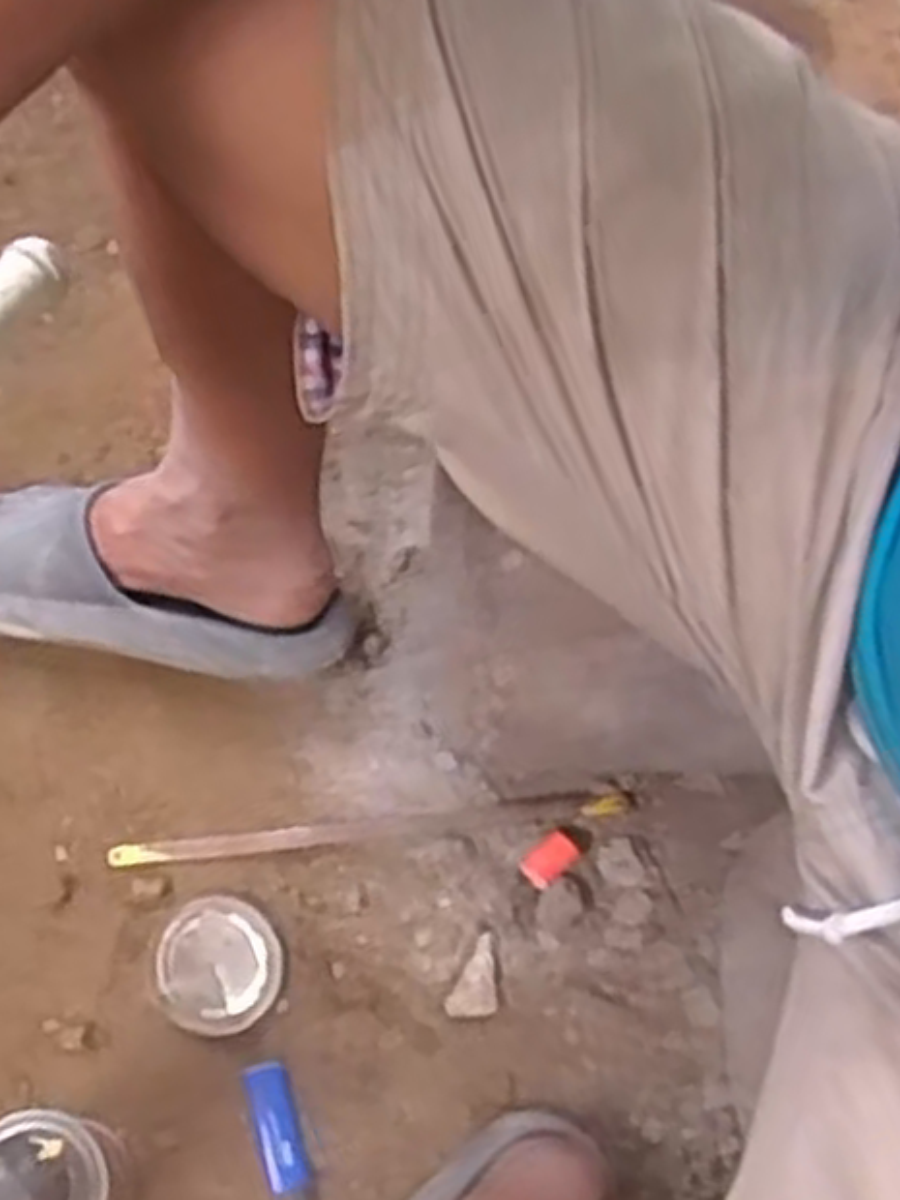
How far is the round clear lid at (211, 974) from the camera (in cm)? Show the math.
Opposite edges: (219, 893), (219, 1038)
True size ≈ 8.2 cm
Size in the image = 1038 - 893 = 145 px
Focal length ≈ 1390 px
Depth = focal length * true size / size in the image = 1390 * 8.2 / 145 = 78.6 cm
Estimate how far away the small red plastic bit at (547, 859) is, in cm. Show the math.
Opposite edges: (526, 880), (576, 835)
True size ≈ 3.8 cm
Size in the image = sqrt((576 - 526)^2 + (880 - 835)^2) = 67 px
Depth = focal length * true size / size in the image = 1390 * 3.8 / 67 = 78.8 cm
